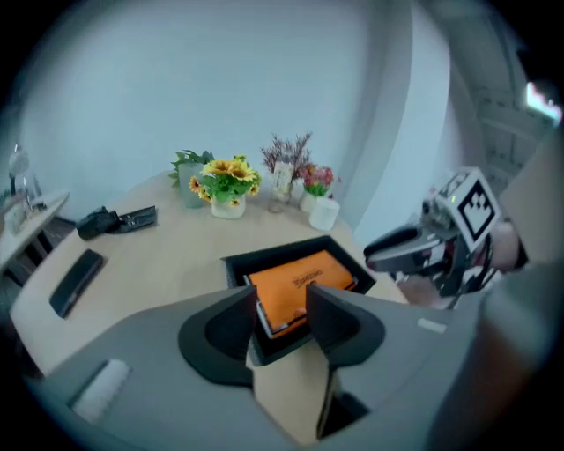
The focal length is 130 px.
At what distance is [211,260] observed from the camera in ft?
0.845

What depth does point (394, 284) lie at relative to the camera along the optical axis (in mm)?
304

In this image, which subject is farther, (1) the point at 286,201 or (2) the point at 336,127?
(2) the point at 336,127

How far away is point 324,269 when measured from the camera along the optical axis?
0.202 metres

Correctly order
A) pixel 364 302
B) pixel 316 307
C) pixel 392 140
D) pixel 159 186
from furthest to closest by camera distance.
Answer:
pixel 392 140
pixel 159 186
pixel 316 307
pixel 364 302

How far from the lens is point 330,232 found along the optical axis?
465mm

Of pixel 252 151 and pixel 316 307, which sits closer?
pixel 316 307

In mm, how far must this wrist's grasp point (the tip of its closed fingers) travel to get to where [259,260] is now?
88

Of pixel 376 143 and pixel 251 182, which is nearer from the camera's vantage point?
pixel 251 182

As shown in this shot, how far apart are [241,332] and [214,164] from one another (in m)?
0.376

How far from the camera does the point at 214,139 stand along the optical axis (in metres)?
0.654

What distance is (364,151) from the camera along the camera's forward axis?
0.796 metres

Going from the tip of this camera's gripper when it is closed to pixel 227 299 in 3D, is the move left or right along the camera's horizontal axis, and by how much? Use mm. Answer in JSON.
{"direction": "left", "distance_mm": 41}

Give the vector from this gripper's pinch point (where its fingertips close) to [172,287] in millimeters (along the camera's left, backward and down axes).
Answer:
(202, -74, 60)

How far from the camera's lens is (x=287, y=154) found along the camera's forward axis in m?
0.398

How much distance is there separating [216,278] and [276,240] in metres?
0.186

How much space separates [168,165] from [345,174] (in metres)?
1.225

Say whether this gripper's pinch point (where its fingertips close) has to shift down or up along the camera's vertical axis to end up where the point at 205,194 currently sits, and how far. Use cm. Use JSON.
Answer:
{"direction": "up", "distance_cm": 12.8}

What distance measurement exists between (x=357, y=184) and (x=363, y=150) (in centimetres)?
26.0

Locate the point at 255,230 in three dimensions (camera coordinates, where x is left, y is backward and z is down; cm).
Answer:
(7.7, -37.9, 1.9)

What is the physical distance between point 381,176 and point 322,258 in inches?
31.50

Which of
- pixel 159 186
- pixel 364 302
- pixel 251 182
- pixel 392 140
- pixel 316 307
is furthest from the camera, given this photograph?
pixel 392 140

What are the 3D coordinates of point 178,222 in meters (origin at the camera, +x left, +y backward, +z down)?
(0.290, -0.320, -0.004)

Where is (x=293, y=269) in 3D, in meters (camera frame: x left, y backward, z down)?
(-0.018, -0.189, 0.068)

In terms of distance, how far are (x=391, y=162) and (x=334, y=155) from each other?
1.223ft

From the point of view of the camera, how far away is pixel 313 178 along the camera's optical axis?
1.448ft

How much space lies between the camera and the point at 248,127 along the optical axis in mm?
653
